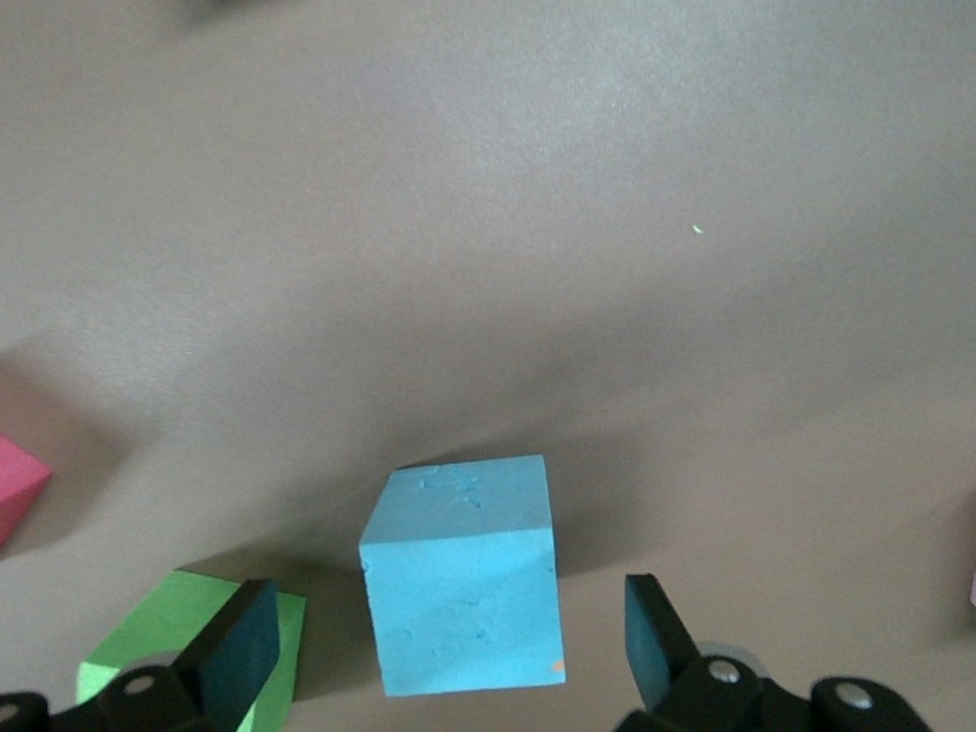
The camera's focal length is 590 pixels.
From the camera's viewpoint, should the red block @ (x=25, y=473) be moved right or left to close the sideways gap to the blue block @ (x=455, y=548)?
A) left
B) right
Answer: B
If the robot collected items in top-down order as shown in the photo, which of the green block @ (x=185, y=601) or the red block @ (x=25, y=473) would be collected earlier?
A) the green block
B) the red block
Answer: B
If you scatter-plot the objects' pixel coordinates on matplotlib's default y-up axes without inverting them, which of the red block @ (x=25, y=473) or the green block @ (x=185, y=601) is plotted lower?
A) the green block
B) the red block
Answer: B
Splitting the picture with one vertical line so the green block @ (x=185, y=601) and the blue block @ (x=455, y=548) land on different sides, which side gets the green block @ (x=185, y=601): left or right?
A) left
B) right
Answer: A
